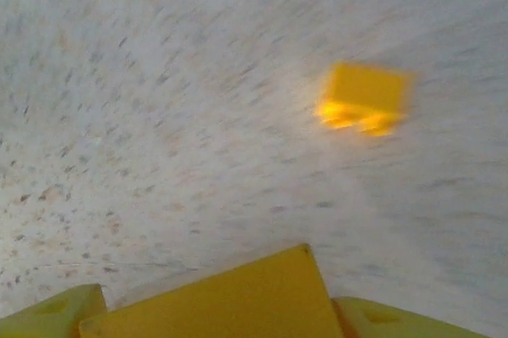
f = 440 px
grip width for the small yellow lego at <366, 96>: 3.2 cm
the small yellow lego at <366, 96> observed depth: 17.4 cm
